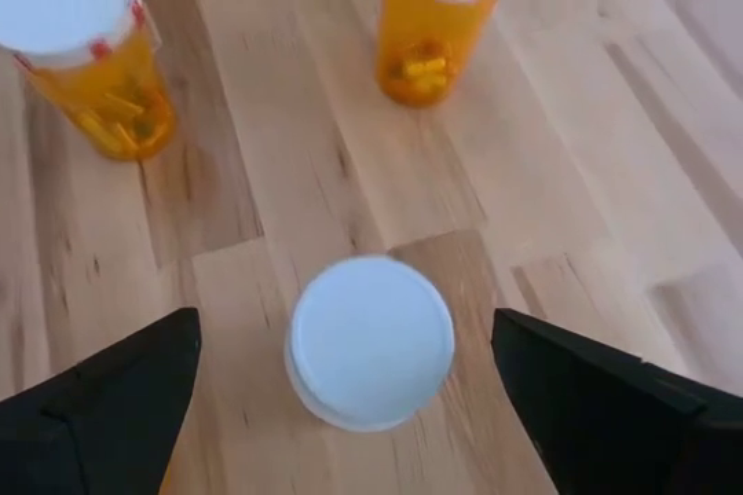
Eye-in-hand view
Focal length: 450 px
Q: How far does the camera sit from the white cap at pixel (372, 344)?
A: The white cap at pixel (372, 344) appears at a camera distance of 3.7 inches.
Q: What planar move lines the claw up with the carried bottle at pixel (429, 28), no forward motion?
A: Lining up the fingers on the carried bottle at pixel (429, 28) means moving them 1.3 inches right and 2.9 inches up.
Q: How far forward, along the gripper's axis, is the carried bottle at pixel (429, 28) from the tips of the jaws?
A: For the fingertips to be even with the carried bottle at pixel (429, 28), the arm must advance 3.3 inches.
Q: Find the left/right offset of the white cap at pixel (372, 344) relative to the tips of the gripper.
A: Compared with the fingertips, the white cap at pixel (372, 344) sits off to the side by 0.1 inches right.
